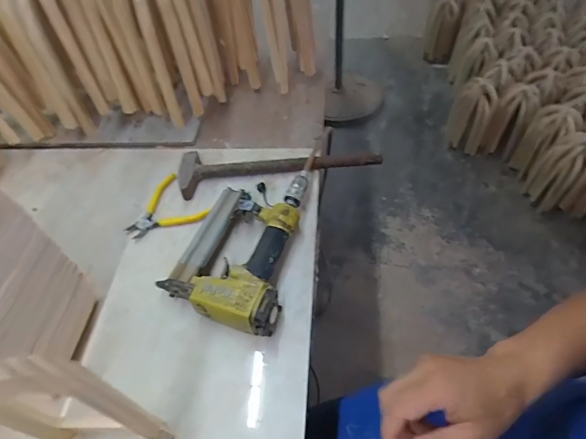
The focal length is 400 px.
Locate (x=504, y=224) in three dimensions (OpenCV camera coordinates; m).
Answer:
(0.745, 0.017, 1.397)

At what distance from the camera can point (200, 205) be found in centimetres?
60.1

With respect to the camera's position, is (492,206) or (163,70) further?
(492,206)

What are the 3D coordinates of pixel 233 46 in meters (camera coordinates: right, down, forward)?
(-0.114, -0.333, 0.763)

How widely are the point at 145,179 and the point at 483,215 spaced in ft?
3.956

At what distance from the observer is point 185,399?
0.417 m

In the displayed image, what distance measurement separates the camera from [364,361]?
1093 millimetres

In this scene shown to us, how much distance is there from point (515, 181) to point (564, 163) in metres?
0.227

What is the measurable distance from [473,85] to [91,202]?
4.469 ft

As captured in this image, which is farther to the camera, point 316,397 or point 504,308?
point 504,308

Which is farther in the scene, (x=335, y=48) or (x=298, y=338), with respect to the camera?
(x=335, y=48)

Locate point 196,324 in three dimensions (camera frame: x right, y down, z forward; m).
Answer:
(-0.114, 0.125, 0.472)

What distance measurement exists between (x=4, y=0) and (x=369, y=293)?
3.546ft

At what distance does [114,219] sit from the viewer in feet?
1.906

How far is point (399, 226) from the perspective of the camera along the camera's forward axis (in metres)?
1.427

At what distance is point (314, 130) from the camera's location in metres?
0.700

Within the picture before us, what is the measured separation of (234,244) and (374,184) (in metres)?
0.944

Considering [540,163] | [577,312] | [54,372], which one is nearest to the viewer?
[54,372]

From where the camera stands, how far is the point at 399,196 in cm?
146.3

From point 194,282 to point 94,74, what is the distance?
411 mm

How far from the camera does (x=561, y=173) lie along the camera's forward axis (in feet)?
4.247

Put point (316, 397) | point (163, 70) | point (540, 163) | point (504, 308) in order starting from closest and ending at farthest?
point (163, 70)
point (316, 397)
point (504, 308)
point (540, 163)

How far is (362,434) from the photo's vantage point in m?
0.507
